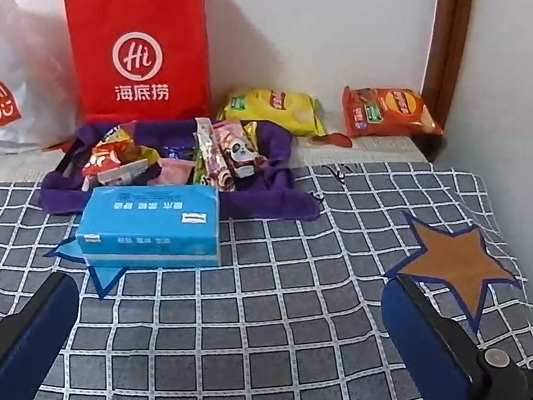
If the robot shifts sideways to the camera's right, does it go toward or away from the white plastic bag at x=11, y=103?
away from
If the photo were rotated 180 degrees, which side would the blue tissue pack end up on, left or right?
right
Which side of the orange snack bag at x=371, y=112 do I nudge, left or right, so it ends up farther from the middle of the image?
left
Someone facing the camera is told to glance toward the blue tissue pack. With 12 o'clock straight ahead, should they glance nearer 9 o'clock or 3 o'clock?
3 o'clock
